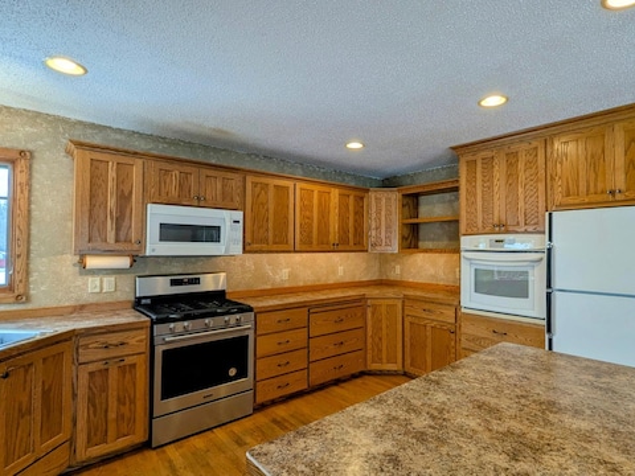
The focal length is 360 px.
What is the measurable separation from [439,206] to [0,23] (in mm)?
3788

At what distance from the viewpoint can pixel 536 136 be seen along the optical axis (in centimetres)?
274

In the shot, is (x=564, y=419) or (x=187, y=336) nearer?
(x=564, y=419)

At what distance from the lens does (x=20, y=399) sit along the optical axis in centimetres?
212

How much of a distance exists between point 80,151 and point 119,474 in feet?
7.02

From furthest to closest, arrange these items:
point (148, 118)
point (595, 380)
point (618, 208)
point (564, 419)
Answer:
point (148, 118)
point (618, 208)
point (595, 380)
point (564, 419)

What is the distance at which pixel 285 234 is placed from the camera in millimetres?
3661

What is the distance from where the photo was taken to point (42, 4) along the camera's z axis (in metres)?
1.54

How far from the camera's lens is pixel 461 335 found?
3.28 meters

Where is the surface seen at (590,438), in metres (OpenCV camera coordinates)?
(0.72, 0.53, 0.90)

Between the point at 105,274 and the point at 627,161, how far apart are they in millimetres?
3911

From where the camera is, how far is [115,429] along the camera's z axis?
8.32ft

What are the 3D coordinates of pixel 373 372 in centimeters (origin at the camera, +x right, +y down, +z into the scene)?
(64, 149, 398)

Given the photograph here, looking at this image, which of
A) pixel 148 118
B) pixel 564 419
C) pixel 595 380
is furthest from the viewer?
pixel 148 118

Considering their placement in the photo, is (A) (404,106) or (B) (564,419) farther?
(A) (404,106)

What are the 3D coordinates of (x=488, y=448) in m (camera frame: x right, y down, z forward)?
(0.43, 0.53, 0.88)

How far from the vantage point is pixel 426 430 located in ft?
3.20

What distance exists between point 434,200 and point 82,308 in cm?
358

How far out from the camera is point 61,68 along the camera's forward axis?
6.83 ft

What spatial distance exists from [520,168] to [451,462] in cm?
267

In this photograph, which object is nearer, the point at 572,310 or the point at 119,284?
the point at 572,310

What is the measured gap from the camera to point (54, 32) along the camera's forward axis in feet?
5.68

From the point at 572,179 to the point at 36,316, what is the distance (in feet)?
13.2
